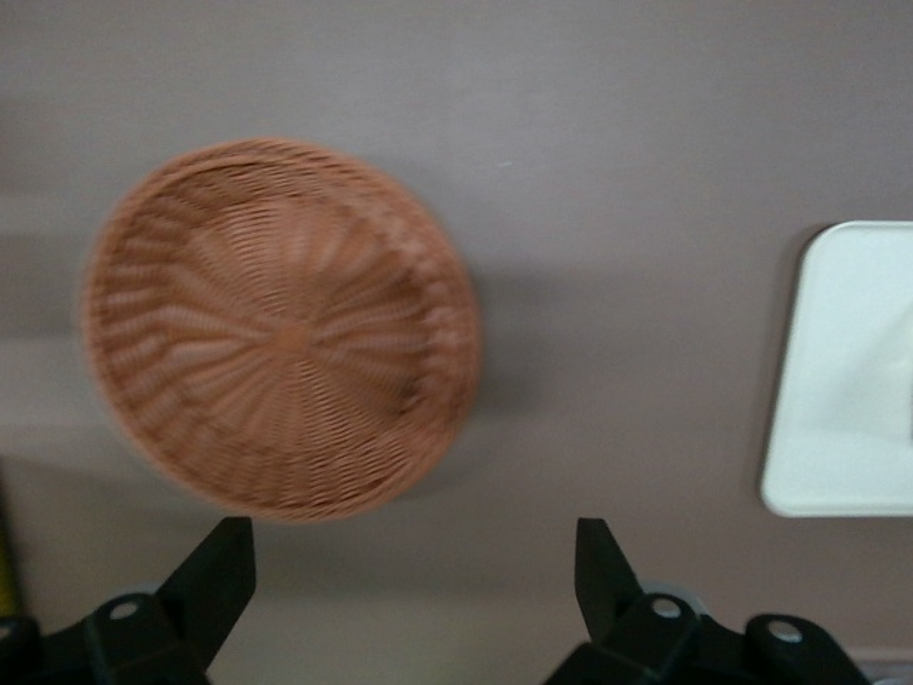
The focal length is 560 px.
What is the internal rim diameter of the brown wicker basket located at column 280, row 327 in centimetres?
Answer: 27.5
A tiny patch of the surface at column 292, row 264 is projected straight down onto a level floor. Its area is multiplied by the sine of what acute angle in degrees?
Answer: 88
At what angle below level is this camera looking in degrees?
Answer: 74
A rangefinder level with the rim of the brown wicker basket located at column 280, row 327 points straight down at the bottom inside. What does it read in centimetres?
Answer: 4.6
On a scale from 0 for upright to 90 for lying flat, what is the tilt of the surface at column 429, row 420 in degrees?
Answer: 37
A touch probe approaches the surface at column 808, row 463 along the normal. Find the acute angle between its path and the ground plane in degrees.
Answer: 90
